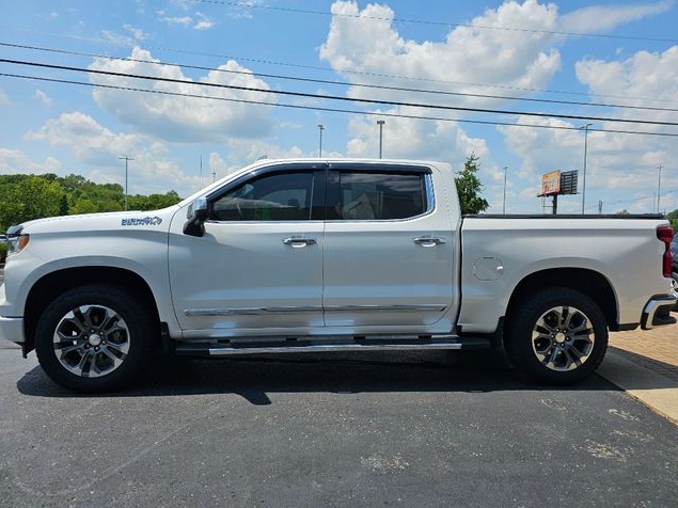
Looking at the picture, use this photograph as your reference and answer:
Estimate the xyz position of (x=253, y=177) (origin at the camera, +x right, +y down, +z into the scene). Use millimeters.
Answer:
(-750, -671, 4597)

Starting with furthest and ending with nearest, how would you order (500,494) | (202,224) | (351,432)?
(202,224) > (351,432) > (500,494)

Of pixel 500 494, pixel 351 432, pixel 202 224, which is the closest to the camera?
pixel 500 494

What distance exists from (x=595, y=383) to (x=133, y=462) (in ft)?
13.2

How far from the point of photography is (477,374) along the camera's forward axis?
5.13 m

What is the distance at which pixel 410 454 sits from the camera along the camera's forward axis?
11.0 ft

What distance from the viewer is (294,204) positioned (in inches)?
181

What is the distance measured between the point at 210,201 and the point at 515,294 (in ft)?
9.33

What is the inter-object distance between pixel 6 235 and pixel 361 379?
327 centimetres

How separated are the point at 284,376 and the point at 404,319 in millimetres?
1285

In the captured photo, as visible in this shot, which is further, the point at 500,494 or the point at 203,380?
the point at 203,380

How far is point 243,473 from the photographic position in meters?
3.09

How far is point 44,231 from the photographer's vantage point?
4330 mm

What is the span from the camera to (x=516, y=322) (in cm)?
466

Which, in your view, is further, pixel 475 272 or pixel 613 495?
pixel 475 272

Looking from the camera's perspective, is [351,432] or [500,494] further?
[351,432]

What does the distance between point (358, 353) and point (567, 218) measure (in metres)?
2.58

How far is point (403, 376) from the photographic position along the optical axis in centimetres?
501

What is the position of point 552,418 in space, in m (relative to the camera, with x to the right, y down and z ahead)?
(1.62, 1.25, 3.98)

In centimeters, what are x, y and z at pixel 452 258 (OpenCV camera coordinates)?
(98, 4, 455)

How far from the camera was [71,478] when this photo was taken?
302 cm

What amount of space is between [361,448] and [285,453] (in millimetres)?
493

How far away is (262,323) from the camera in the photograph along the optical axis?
449 centimetres
